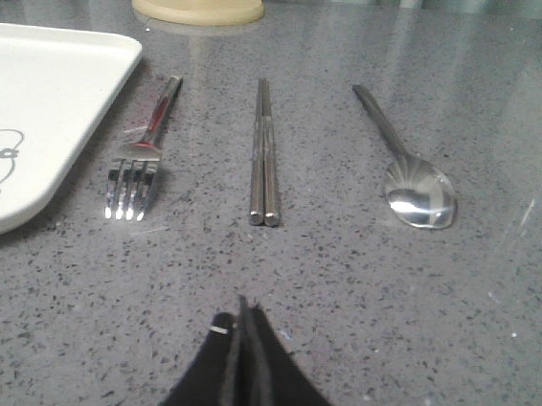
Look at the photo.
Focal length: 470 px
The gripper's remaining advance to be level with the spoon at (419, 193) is 14.3 centimeters.
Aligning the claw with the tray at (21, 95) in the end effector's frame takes 14.6 centimeters left and 3.7 centimeters up.
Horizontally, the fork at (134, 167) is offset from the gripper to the left.
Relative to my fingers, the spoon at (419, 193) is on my right.
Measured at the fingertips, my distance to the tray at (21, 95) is 27.3 centimeters.
